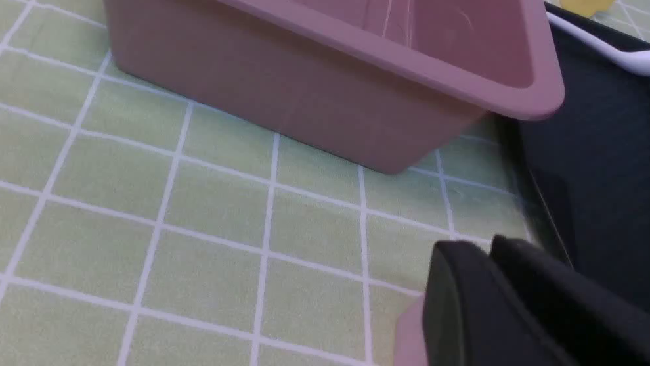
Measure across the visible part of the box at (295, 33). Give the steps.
Actual span ≈ 21.0 cm
Edges: (109, 33), (551, 33)
Span in the image = 551 - 109 = 442 px
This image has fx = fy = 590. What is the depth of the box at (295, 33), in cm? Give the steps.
Distance = focal length × actual span / span in the image = 590 × 21.0 / 442 = 28.0 cm
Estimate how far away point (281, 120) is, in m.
0.297
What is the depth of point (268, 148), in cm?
30.0
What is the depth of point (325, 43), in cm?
22.8
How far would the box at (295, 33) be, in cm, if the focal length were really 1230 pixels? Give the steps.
Distance = focal length × actual span / span in the image = 1230 × 21.0 / 442 = 58.4 cm
